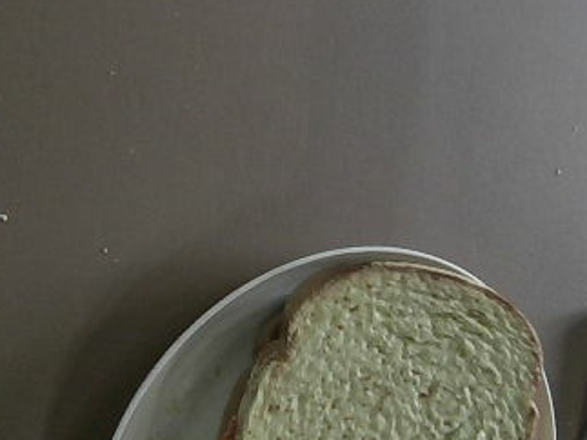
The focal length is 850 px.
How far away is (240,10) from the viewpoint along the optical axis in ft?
1.040

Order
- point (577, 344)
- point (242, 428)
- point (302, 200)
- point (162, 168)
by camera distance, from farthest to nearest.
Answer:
1. point (577, 344)
2. point (302, 200)
3. point (162, 168)
4. point (242, 428)

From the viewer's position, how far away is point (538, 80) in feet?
1.239

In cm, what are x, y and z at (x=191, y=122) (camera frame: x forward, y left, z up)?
(31.4, 3.7, 3.6)

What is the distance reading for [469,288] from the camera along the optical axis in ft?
1.052

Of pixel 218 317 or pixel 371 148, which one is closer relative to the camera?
pixel 218 317

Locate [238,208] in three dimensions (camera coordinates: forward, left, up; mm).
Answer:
(324, 20, 5)

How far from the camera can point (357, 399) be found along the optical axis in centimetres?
29.8

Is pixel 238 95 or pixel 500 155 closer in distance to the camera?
pixel 238 95

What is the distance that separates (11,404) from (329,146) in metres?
0.147

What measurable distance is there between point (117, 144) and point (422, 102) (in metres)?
0.128

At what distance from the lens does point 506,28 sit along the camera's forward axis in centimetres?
36.7

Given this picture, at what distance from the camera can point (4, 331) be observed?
0.295 m

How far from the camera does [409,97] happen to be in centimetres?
35.0

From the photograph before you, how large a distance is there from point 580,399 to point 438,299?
0.141 m

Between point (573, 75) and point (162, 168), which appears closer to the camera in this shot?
point (162, 168)

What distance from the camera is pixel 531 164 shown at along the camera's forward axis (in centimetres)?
38.0

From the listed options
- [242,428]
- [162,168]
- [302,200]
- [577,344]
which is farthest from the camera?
[577,344]

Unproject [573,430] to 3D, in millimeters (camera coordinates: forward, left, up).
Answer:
(404, -136, -103)

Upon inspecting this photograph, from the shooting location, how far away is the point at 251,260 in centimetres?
32.8

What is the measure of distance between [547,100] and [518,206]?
0.051 meters

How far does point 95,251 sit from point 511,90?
193mm

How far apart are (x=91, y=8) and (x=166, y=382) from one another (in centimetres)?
13.2
